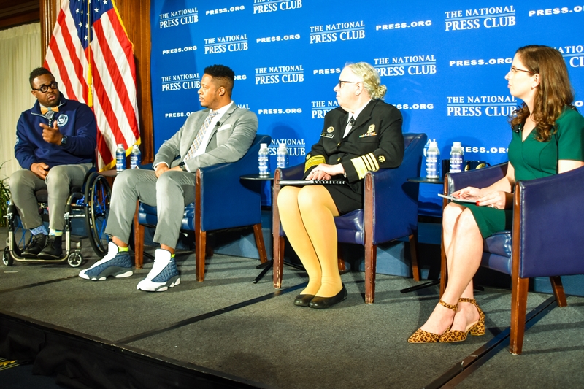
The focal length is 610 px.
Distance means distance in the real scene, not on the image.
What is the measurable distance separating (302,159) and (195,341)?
1910mm

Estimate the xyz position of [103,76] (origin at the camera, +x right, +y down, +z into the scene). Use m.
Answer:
(-1.55, -0.96, 4.97)

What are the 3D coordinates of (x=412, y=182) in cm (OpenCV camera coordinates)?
(61, -6, 308)

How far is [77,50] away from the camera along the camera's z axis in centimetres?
507

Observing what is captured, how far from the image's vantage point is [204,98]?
3.74 metres

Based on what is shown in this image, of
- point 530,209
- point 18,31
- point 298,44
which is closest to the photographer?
point 530,209

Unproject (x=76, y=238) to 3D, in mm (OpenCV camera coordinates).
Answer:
(-1714, 348, 4824)

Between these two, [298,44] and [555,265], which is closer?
[555,265]

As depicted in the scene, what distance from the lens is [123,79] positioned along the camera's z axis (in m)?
4.86

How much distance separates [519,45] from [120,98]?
307cm

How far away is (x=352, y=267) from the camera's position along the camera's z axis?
144 inches

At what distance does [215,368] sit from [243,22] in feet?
9.38

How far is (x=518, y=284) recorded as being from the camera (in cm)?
217

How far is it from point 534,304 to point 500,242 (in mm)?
695

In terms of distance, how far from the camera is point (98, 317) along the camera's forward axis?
9.09ft

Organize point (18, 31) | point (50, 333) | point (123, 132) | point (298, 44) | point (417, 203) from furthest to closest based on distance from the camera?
1. point (18, 31)
2. point (123, 132)
3. point (298, 44)
4. point (417, 203)
5. point (50, 333)

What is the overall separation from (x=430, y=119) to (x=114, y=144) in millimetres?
2652

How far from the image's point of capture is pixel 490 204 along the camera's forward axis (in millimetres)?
2346

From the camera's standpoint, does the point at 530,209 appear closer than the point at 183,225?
Yes

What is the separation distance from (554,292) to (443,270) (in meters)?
0.55

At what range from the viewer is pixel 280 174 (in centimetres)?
317

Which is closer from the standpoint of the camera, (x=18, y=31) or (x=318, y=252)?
(x=318, y=252)

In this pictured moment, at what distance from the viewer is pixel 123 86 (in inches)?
191
